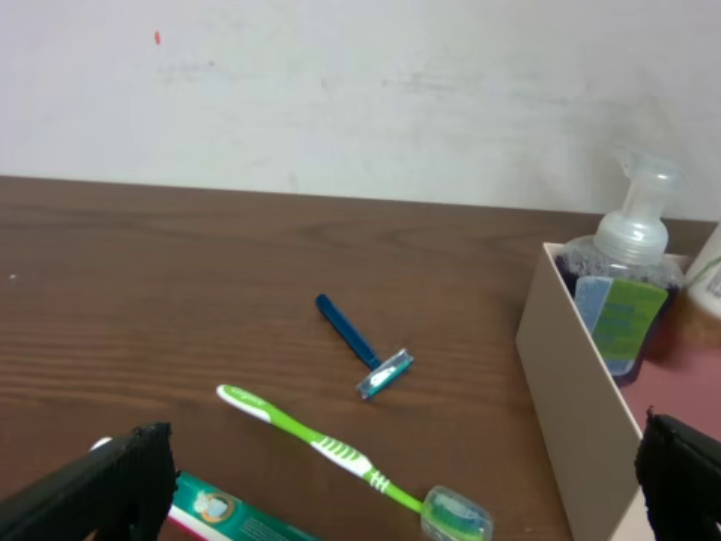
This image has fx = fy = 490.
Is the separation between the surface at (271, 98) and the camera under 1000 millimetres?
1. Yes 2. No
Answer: 1
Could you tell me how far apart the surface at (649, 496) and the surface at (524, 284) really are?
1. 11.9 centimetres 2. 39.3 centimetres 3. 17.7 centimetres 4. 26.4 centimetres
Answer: 2
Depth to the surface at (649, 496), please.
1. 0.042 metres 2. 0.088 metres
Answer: 2
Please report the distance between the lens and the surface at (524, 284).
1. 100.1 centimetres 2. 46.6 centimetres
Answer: 2
